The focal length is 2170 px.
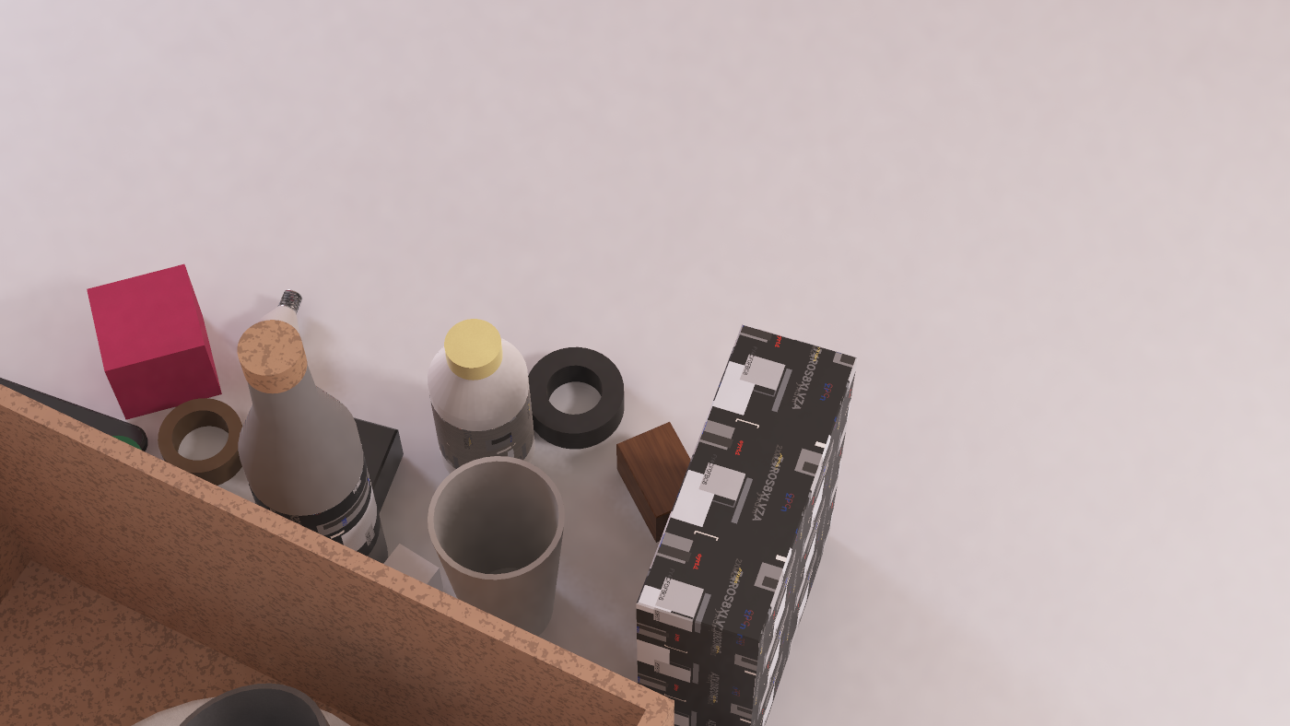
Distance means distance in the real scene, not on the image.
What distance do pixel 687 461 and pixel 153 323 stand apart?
1.014 feet

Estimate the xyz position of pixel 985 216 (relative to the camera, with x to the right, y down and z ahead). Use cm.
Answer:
(20.6, -8.9, 131.7)

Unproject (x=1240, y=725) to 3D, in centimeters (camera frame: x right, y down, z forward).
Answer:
(31.7, 19.3, 115.4)

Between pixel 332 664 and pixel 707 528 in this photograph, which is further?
pixel 332 664

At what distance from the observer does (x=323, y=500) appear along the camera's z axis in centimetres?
108.3

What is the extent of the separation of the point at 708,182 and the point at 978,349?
0.20 meters

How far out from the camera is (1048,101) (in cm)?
136.0

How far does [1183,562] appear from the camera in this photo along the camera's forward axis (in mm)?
1202

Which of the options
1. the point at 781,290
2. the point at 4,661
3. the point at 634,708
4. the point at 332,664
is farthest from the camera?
the point at 781,290

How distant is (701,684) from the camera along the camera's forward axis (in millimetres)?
1033

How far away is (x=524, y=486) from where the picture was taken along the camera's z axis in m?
1.12

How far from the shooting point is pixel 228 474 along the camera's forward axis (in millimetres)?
1225

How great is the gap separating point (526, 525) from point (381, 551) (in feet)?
0.28

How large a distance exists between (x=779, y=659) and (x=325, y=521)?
9.51 inches

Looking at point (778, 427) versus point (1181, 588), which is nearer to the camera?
point (778, 427)

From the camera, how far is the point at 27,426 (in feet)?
3.31

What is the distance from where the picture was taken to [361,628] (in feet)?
3.35

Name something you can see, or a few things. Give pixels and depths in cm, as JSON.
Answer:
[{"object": "bottle", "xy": [480, 396], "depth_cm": 114.9}]
